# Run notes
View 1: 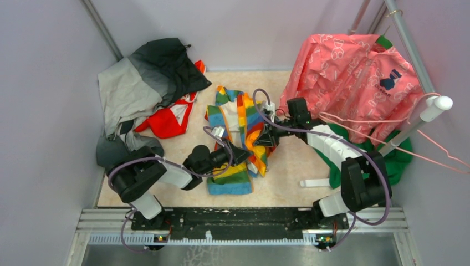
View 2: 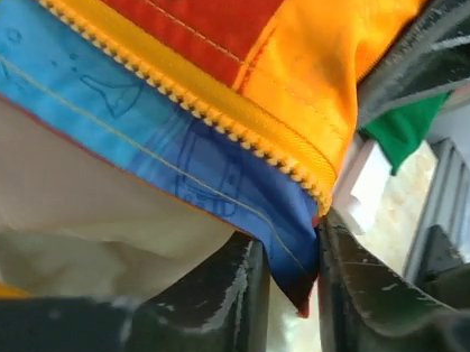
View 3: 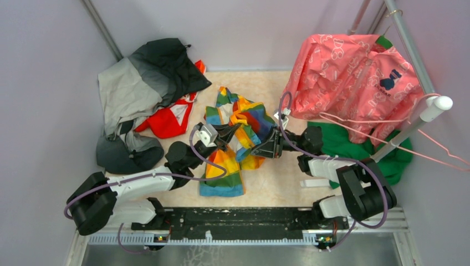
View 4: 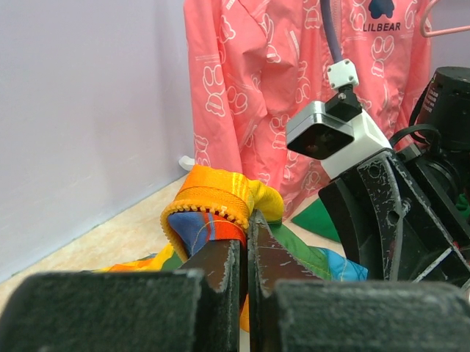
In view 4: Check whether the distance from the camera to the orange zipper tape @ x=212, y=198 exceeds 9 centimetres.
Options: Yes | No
Yes
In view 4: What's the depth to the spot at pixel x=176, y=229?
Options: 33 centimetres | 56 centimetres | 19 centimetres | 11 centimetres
11 centimetres
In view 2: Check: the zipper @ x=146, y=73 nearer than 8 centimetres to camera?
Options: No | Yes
No
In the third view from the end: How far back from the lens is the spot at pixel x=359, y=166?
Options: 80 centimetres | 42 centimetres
42 centimetres
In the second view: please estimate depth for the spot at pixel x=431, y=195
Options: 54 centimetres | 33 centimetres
54 centimetres
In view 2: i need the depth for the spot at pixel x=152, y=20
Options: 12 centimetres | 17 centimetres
12 centimetres
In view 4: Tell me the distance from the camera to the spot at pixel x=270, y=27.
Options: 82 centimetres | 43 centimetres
43 centimetres
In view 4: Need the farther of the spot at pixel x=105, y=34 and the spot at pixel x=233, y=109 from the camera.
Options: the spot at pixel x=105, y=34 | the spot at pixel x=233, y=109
the spot at pixel x=105, y=34
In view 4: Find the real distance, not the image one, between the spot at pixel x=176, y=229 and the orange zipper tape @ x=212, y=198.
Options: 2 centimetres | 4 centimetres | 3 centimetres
2 centimetres
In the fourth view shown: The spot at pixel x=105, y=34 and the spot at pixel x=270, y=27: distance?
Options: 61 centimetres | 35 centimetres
35 centimetres
